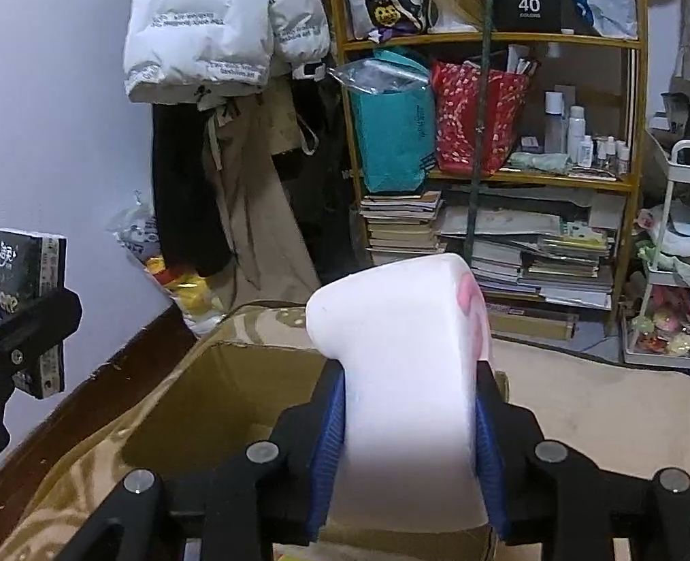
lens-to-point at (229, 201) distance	1046 mm.
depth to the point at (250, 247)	1135 mm.
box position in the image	(205, 406)
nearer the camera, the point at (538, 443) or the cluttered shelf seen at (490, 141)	The point at (538, 443).
